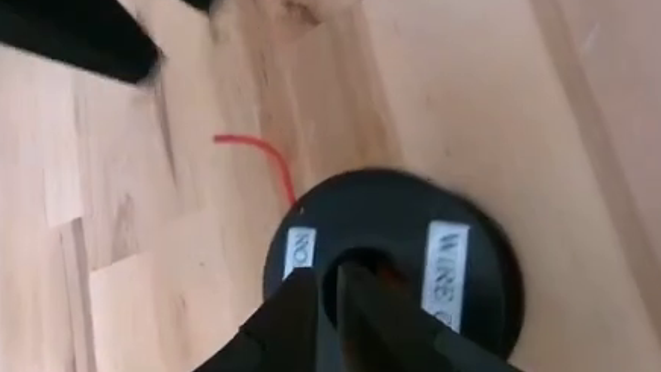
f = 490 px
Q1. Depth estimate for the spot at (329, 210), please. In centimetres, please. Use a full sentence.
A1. The range from the camera to the spot at (329, 210) is 15.4 cm.

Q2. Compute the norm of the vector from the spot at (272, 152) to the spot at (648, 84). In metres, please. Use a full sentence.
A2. The straight-line distance between the spot at (272, 152) and the spot at (648, 84) is 0.121 m.

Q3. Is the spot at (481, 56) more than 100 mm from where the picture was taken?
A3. yes

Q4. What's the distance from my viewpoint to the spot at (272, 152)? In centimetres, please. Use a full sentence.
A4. In camera coordinates, the spot at (272, 152) has a depth of 19.3 cm.

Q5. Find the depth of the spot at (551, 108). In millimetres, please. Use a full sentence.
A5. The camera is separated from the spot at (551, 108) by 146 mm.

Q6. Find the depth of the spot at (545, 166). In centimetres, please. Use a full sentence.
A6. In camera coordinates, the spot at (545, 166) has a depth of 14.4 cm.

